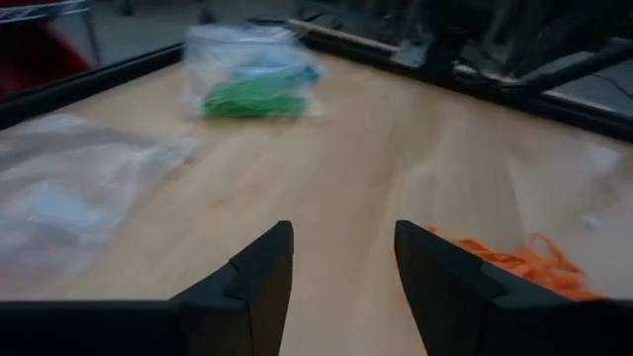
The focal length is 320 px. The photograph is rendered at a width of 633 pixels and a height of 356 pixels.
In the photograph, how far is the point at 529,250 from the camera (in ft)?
0.91

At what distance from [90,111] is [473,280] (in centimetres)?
39.6

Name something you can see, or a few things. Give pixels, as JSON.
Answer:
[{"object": "empty clear bag", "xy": [68, 188]}]

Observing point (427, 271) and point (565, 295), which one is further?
point (565, 295)

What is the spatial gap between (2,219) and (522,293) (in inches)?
11.74

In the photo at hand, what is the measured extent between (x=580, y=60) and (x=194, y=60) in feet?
1.93

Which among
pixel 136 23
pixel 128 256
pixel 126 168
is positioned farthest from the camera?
pixel 136 23

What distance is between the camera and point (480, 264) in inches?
2.93

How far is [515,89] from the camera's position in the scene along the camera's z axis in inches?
21.55

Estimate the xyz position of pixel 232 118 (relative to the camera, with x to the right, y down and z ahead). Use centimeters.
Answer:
(-10.0, -7.3, 37.2)

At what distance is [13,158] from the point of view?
0.858 feet

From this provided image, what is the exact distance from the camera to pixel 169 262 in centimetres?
21.2

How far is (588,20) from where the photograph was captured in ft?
0.69

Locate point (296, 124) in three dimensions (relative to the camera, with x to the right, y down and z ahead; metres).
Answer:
(-0.027, -0.068, 0.386)

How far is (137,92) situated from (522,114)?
1.921 feet

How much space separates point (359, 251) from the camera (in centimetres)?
24.7

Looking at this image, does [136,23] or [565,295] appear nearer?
[565,295]

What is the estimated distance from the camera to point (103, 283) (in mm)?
193
